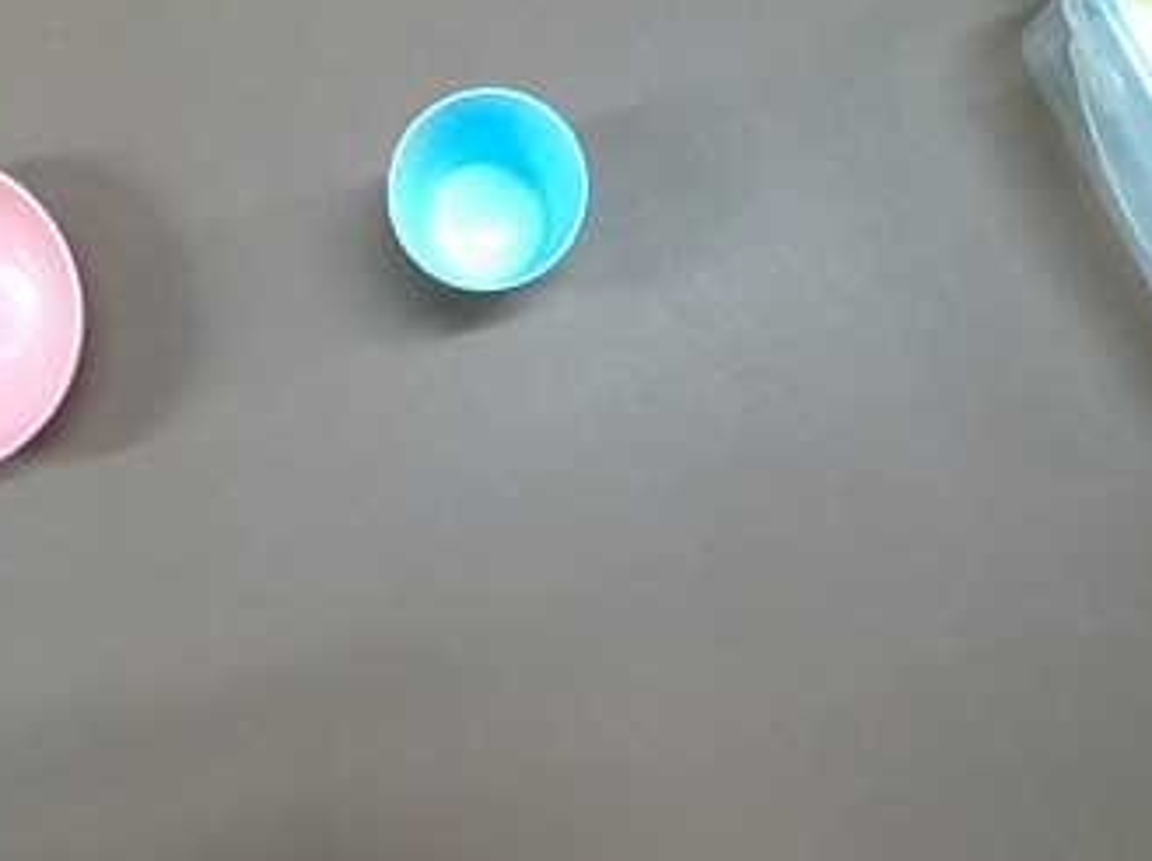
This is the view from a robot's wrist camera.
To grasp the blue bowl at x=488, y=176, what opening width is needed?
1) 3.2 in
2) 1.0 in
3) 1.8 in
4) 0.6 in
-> 1
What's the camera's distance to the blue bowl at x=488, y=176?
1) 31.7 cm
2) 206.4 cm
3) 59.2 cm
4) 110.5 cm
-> 3
